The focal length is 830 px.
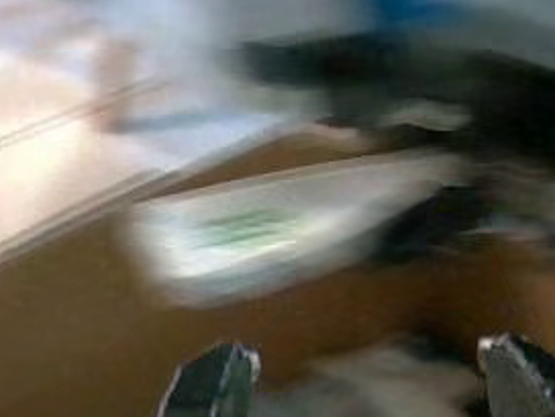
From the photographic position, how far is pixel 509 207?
0.22 meters

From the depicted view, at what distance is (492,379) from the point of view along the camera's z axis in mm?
105

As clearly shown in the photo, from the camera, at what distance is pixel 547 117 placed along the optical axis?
198 millimetres

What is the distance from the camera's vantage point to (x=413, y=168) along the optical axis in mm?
213

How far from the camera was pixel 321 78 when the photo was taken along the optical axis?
160 millimetres

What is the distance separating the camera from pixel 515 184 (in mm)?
218

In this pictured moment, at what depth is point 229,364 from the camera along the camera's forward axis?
0.309 ft
